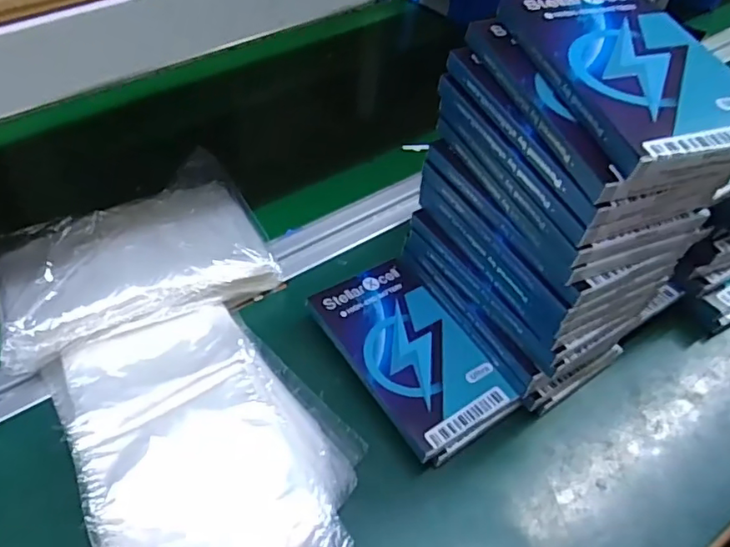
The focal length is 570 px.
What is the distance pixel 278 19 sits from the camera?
33.1 centimetres

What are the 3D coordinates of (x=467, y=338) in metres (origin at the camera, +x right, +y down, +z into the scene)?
(0.068, 0.043, 0.383)

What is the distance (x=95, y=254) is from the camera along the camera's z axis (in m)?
0.388

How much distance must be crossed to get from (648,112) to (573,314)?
0.104 metres

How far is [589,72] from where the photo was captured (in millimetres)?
267

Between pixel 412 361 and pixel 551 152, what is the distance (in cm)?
15.9

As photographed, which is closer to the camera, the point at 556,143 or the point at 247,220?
the point at 556,143

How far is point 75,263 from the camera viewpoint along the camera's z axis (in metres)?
0.378

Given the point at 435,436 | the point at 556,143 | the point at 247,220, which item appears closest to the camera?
the point at 556,143

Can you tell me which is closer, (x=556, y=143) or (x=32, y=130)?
(x=556, y=143)

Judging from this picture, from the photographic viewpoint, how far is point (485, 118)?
0.309 meters

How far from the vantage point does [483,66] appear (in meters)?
0.311

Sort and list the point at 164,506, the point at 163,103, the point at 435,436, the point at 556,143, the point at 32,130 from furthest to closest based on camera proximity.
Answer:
the point at 163,103, the point at 32,130, the point at 435,436, the point at 164,506, the point at 556,143

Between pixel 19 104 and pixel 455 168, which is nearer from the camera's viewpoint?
pixel 19 104

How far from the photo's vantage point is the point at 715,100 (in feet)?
0.852

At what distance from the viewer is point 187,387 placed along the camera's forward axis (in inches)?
13.64

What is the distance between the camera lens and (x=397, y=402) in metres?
0.351

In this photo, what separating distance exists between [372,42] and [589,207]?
62.0 centimetres

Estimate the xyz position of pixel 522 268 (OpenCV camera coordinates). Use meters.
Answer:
(0.085, -0.002, 0.315)

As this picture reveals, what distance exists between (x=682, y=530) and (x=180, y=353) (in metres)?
0.317

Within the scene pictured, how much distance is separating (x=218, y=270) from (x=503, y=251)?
19.6cm

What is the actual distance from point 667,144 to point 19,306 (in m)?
0.366

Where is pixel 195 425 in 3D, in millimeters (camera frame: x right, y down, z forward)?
(-100, 90, 329)
